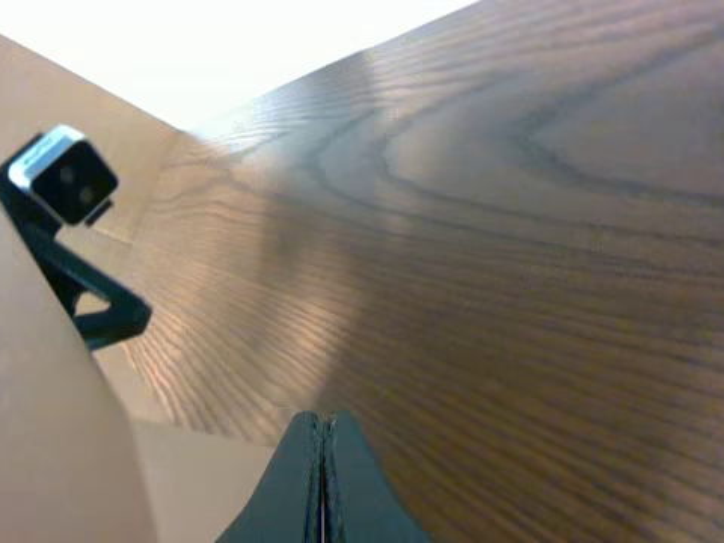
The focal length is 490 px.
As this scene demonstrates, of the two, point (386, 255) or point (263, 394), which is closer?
point (386, 255)

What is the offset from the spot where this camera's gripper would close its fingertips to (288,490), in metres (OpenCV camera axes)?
(-0.001, -0.006, -0.032)

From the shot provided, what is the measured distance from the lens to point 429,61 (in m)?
0.316

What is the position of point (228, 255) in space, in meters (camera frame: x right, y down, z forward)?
(-0.126, -0.015, 0.451)

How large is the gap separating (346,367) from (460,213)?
0.103m

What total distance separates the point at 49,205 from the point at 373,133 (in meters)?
0.205

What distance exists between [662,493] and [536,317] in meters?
0.071

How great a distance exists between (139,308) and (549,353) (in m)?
0.174

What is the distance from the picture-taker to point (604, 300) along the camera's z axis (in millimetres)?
181

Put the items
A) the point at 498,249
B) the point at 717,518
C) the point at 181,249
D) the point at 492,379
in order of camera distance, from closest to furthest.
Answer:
1. the point at 717,518
2. the point at 492,379
3. the point at 498,249
4. the point at 181,249

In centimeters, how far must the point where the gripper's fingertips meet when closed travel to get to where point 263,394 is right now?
24.4

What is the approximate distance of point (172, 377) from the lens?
451 mm

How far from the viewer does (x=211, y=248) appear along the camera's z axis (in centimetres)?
49.4

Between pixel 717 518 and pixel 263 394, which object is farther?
pixel 263 394

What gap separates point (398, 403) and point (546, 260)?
9.4 centimetres

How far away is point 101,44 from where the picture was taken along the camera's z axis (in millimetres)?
583

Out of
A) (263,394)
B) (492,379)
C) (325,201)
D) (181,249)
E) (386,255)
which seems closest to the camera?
(492,379)

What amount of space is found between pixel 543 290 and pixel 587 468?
0.067 metres

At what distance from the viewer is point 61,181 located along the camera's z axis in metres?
0.253

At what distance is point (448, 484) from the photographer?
20.1 centimetres

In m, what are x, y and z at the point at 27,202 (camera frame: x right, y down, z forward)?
(-0.177, -0.036, 0.243)

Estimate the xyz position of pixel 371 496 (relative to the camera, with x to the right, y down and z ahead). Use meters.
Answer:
(0.001, 0.028, 0.062)

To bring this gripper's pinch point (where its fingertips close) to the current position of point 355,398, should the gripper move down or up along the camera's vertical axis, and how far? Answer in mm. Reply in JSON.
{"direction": "down", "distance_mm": 33}

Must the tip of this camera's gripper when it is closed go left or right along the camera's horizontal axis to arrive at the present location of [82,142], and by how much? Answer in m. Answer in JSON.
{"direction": "left", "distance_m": 0.145}

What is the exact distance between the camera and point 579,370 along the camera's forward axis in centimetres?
17.9

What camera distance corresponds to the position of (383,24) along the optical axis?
1.186 ft

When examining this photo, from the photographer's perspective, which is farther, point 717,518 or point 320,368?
point 320,368
